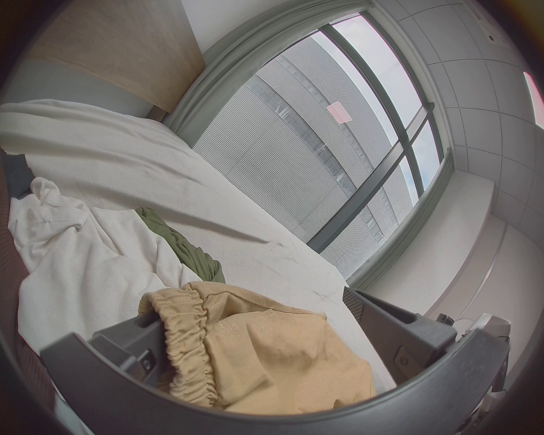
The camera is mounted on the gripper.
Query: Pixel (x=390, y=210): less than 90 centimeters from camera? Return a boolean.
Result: false
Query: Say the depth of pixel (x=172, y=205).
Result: approx. 26.3 centimeters
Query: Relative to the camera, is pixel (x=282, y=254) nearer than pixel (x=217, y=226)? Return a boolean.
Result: false
